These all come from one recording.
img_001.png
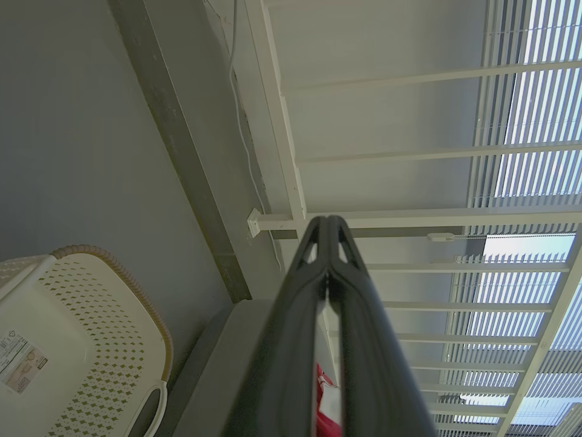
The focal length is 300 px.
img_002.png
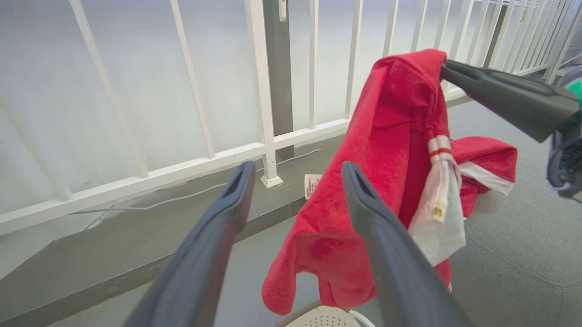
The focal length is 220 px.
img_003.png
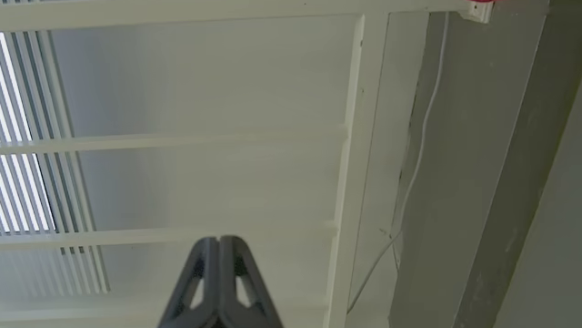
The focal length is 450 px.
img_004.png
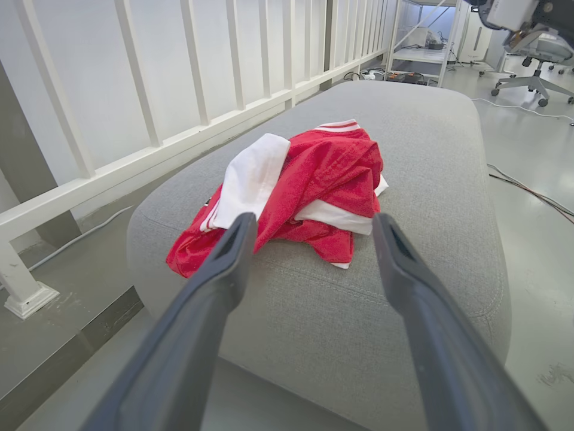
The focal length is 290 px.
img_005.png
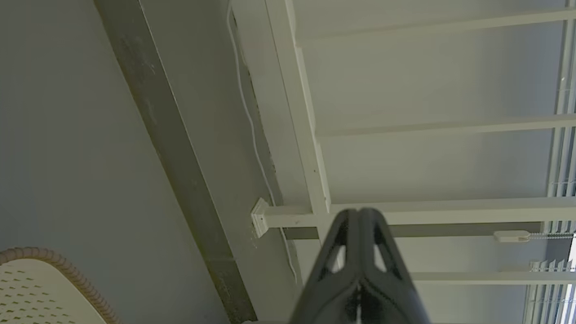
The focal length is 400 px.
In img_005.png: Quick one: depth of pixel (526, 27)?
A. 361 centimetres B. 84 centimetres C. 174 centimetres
B. 84 centimetres
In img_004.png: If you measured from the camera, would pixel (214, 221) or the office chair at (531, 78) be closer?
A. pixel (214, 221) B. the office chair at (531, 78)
A. pixel (214, 221)
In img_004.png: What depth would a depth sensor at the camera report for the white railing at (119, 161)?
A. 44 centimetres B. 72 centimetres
B. 72 centimetres
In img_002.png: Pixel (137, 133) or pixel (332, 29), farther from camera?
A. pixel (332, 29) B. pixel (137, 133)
A. pixel (332, 29)
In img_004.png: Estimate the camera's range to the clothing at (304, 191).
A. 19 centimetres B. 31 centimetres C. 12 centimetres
B. 31 centimetres
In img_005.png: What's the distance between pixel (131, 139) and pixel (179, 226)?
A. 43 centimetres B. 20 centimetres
B. 20 centimetres
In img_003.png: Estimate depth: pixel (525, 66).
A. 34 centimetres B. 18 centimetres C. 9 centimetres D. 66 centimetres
D. 66 centimetres
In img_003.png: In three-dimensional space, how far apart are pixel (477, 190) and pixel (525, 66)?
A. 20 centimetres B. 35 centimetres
A. 20 centimetres
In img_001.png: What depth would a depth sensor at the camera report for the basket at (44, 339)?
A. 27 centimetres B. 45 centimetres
B. 45 centimetres
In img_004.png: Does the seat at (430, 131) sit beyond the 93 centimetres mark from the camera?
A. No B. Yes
A. No
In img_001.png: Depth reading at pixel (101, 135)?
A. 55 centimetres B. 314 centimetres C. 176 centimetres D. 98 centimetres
A. 55 centimetres
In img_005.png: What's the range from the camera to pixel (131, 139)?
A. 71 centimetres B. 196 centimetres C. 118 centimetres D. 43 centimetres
A. 71 centimetres
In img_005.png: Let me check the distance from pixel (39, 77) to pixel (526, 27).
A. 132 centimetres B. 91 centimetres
B. 91 centimetres
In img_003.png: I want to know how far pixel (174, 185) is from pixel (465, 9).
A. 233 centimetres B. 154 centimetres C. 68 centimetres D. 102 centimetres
C. 68 centimetres
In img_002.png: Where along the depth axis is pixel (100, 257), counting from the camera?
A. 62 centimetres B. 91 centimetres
A. 62 centimetres
